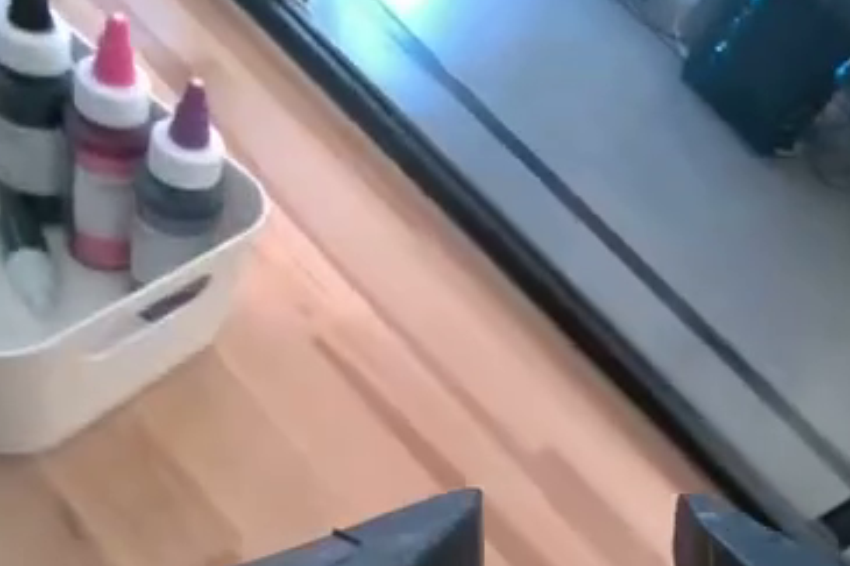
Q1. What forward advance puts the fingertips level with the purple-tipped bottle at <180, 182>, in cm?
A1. 20.9 centimetres

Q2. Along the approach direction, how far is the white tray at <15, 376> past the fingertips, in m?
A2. 0.140 metres

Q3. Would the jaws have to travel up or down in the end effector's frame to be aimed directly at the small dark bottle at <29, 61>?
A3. up

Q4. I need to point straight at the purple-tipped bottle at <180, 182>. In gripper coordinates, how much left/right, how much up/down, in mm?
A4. left by 143 millimetres; up by 29 millimetres

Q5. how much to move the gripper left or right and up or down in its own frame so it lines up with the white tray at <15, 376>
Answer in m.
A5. left by 0.178 metres; down by 0.027 metres

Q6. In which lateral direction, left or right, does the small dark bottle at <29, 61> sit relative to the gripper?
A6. left

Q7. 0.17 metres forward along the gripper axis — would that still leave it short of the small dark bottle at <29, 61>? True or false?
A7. true

